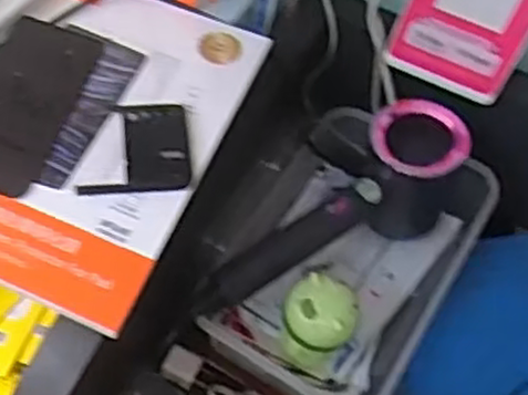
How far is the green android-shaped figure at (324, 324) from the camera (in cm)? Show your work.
Endpoints: (338, 280), (294, 366)
Physical span ~ 7.3 cm
Apparent span = sqrt((338 - 294)**2 + (366 - 280)**2) = 97 px
Focal length ~ 800 px
Depth = focal length * physical span / apparent span = 800 * 7.3 / 97 = 60.2 cm
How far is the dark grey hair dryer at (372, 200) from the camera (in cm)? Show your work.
Endpoints: (200, 316), (421, 99)
Physical span ~ 24.6 cm
Apparent span = sqrt((421 - 200)**2 + (316 - 99)**2) = 310 px
Depth = focal length * physical span / apparent span = 800 * 24.6 / 310 = 63.5 cm
